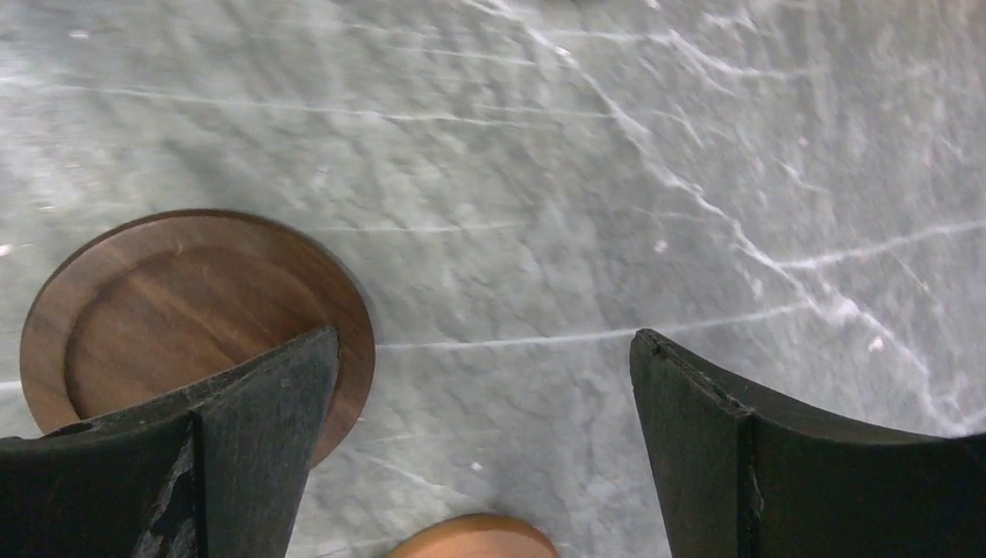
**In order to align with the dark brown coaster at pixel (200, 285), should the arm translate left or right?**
Going by the photo, left.

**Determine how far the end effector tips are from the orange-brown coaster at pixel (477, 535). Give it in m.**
0.088 meters, roughly.

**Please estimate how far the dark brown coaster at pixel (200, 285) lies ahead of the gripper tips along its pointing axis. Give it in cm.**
Something like 0.6 centimeters.

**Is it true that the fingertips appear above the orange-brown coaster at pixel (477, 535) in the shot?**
Yes.

